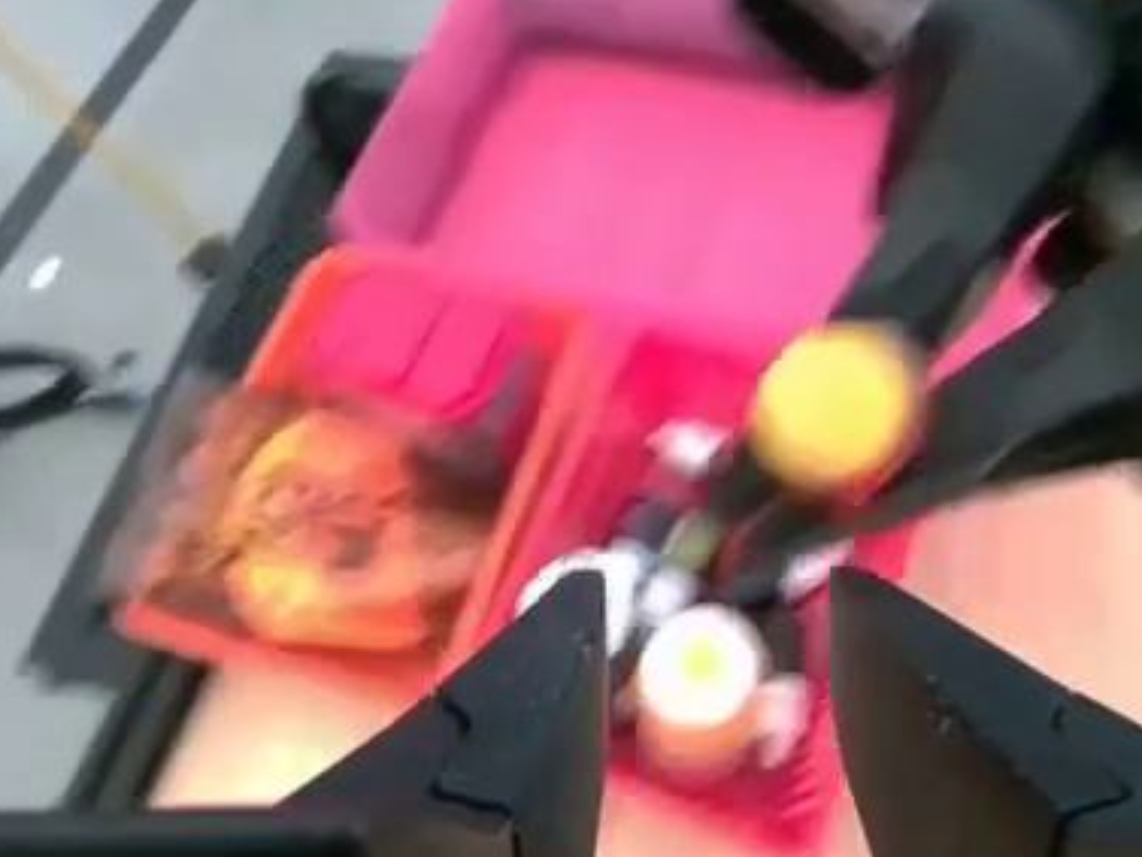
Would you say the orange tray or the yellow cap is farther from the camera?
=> The orange tray.
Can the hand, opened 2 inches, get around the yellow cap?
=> Yep.
